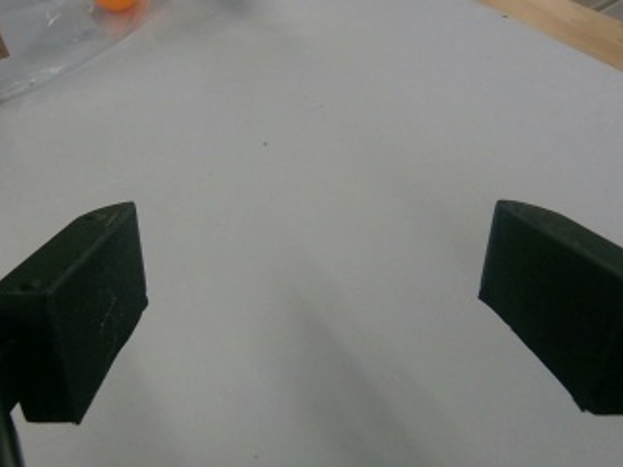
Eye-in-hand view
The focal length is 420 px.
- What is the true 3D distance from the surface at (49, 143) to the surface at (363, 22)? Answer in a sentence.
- It's about 22.6 centimeters.
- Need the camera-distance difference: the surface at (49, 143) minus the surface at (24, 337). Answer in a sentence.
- I'd say 16.9 centimeters.
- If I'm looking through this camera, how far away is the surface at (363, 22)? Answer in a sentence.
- The camera is 30.8 centimeters from the surface at (363, 22).
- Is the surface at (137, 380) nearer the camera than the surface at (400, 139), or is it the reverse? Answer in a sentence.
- The surface at (137, 380) sits closer.
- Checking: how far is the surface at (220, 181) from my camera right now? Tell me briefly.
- Around 21.9 centimeters.
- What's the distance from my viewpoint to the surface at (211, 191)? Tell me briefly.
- Around 21.5 centimeters.
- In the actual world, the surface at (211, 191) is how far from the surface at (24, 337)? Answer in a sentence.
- It comes to 15.5 centimeters.
